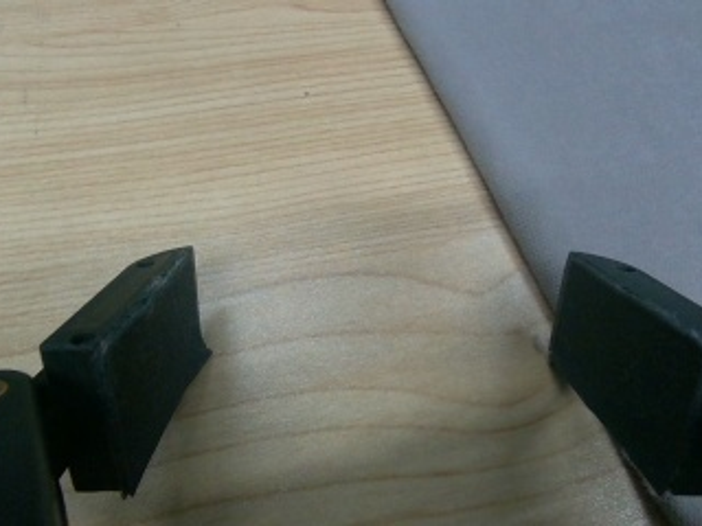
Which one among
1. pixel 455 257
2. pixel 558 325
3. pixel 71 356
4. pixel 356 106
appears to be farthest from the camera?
pixel 356 106

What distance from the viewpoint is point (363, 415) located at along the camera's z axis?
99 millimetres

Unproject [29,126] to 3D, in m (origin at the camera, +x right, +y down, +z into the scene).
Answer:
(-0.091, -0.039, 0.131)

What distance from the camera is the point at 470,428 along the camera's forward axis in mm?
99

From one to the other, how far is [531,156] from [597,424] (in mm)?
68

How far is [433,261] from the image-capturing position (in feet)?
0.38

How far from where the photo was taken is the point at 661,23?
156 mm

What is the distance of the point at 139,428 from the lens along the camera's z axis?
2.67 inches

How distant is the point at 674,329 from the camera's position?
6.7 centimetres

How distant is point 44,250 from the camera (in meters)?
0.11

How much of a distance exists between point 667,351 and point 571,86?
100 mm

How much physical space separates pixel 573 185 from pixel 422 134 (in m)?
0.04

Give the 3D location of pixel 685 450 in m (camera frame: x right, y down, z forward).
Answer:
(0.046, 0.026, 0.066)

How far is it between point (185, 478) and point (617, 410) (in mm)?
79

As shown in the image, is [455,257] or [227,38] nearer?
[455,257]

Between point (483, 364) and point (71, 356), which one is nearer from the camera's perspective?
point (71, 356)

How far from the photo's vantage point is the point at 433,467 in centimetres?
9.5

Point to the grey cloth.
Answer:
(661,143)
